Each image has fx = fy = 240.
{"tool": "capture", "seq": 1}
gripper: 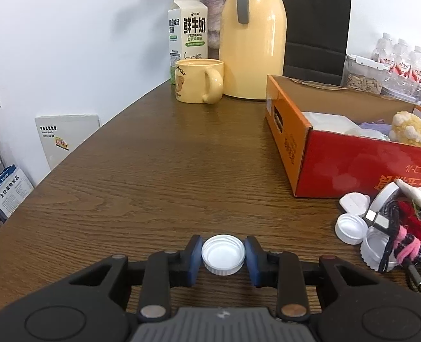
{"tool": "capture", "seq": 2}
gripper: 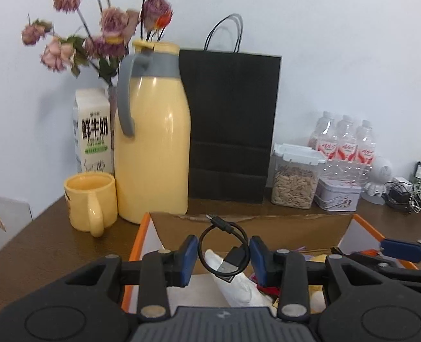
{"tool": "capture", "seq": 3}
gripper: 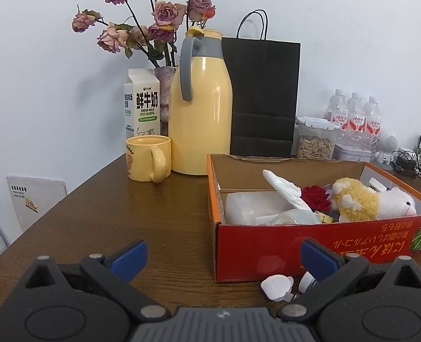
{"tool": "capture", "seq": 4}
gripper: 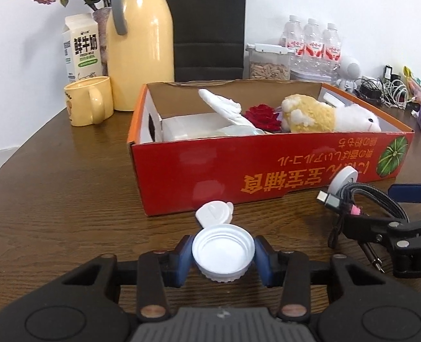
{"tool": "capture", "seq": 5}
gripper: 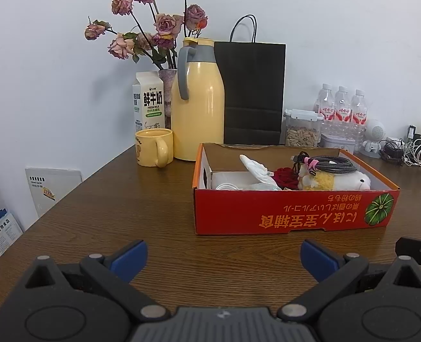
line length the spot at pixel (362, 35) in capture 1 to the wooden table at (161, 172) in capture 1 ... 70.1 centimetres
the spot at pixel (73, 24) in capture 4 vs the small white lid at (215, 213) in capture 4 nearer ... The small white lid at (215, 213) in capture 4
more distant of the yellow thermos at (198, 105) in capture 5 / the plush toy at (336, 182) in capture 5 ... The yellow thermos
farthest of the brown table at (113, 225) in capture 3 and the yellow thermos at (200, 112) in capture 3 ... The yellow thermos
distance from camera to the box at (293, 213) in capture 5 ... 30.6 centimetres
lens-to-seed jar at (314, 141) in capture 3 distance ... 58.3 centimetres
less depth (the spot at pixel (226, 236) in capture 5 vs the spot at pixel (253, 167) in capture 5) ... The spot at pixel (226, 236) in capture 5
